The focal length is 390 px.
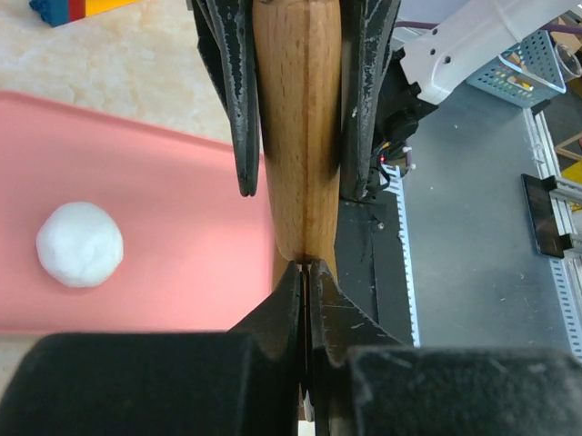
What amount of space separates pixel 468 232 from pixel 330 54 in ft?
1.921

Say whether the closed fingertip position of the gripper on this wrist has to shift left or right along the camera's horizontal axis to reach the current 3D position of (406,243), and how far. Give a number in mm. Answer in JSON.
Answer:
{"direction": "right", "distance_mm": 158}

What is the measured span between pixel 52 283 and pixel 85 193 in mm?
90

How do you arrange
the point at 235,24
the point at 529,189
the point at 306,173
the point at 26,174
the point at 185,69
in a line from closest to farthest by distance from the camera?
the point at 235,24
the point at 306,173
the point at 26,174
the point at 185,69
the point at 529,189

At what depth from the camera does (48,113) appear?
0.397 m

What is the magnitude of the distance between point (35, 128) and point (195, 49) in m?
0.217

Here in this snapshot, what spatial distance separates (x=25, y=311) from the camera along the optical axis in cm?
33.5

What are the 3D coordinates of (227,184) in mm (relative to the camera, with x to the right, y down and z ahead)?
(-73, -39, 462)

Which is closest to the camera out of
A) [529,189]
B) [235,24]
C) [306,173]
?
[235,24]

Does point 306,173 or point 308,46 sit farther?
point 306,173

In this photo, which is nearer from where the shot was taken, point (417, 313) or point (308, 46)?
point (308, 46)

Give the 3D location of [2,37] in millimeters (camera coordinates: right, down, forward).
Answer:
(-291, -183, 407)

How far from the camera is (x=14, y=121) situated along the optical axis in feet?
1.250

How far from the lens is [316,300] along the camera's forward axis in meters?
0.102

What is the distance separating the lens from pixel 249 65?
10.8 centimetres

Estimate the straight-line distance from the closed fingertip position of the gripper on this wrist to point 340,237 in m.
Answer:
0.361

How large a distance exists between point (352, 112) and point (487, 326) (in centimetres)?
56.3

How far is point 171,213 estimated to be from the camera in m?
0.419

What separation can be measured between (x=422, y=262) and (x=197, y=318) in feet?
1.058

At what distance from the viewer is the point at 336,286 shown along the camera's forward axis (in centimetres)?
11.3

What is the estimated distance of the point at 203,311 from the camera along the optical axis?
399 millimetres

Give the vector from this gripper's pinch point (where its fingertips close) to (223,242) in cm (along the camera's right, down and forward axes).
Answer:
(-8.1, 0.7, 28.5)

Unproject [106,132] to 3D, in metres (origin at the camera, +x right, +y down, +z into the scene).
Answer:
(-0.192, -0.090, 0.418)

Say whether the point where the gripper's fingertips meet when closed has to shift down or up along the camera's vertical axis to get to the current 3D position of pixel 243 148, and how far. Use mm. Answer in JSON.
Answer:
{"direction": "up", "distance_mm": 39}

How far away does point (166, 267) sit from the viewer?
15.66 inches

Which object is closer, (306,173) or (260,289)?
(306,173)

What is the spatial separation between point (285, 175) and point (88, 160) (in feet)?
1.112
